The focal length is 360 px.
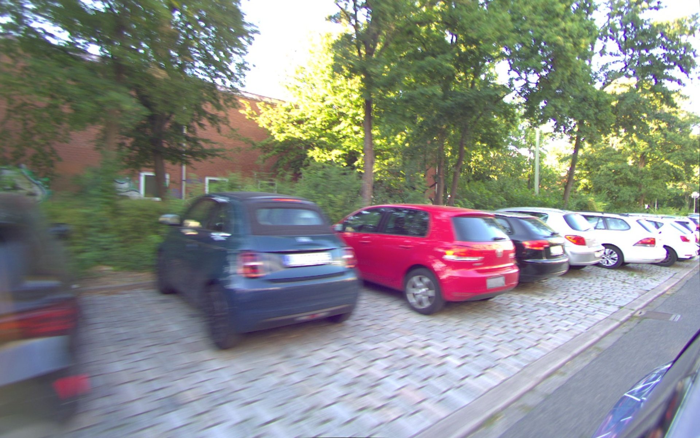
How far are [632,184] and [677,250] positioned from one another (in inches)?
727

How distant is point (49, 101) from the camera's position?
580cm

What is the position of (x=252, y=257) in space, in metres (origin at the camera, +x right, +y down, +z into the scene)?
(-0.88, 0.39, 3.42)

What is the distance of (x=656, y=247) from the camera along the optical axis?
9208mm

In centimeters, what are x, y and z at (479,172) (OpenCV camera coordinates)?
(1458, -439, 3916)

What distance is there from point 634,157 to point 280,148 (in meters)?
28.4

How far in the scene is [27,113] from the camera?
1419 centimetres

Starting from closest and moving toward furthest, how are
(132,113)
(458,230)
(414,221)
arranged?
(458,230)
(414,221)
(132,113)

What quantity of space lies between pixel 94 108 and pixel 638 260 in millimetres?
12787

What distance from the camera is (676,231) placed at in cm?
1096

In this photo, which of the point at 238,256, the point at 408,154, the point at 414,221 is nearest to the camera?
the point at 238,256

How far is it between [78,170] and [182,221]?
61.4 feet

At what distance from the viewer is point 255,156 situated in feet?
84.5

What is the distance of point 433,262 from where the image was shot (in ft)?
16.1

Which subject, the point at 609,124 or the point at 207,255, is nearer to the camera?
the point at 207,255

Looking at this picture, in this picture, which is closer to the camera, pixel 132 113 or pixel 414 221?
pixel 414 221

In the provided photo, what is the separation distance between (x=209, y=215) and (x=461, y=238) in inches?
125

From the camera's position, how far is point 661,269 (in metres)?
10.2

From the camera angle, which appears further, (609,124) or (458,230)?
(609,124)

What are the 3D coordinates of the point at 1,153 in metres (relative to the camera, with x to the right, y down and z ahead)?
(-13.47, -2.31, 14.19)

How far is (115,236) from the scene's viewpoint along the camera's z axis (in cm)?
671

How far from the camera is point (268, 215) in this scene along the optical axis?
12.2 feet

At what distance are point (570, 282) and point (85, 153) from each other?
2250 centimetres
